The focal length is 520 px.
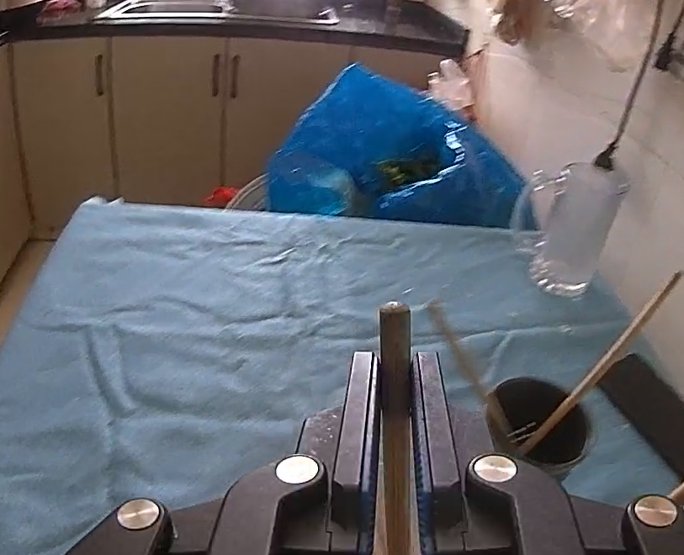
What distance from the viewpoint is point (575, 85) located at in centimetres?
86.0

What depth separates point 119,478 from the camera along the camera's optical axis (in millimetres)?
350

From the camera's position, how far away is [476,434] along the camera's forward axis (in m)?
0.090

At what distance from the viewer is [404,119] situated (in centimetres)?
89.0

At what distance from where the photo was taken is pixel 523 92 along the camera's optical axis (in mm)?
1080

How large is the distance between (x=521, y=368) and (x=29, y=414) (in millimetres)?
466

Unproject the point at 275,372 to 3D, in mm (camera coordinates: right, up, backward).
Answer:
(-61, -87, -462)

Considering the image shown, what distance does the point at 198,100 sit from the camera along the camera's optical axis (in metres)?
1.453

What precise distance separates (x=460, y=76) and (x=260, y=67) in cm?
58.5

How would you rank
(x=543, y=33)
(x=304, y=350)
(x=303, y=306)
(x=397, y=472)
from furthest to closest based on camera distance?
(x=543, y=33) → (x=303, y=306) → (x=304, y=350) → (x=397, y=472)

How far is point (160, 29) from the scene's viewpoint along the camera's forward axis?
1304 mm

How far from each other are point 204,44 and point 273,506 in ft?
4.956

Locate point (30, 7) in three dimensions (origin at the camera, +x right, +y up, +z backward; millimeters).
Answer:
(-1017, 815, -1255)

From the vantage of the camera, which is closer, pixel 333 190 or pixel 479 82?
pixel 333 190

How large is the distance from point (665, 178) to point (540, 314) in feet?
1.029

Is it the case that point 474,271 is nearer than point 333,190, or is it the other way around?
point 474,271

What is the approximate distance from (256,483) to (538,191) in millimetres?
570

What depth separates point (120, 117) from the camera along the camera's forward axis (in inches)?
57.18

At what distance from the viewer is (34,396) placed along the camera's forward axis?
389mm

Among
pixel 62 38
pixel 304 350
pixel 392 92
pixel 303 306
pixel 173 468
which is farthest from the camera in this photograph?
pixel 62 38

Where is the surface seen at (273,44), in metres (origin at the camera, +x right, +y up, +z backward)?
(-0.209, 0.667, -1.378)

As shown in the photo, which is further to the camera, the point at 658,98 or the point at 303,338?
the point at 658,98

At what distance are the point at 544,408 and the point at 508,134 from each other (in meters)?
0.955
